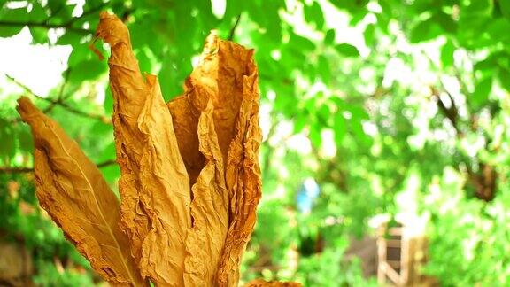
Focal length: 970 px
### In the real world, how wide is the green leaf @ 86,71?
0.04 meters

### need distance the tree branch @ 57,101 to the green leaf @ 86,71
0.24 meters

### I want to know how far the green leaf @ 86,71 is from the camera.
2.22 meters

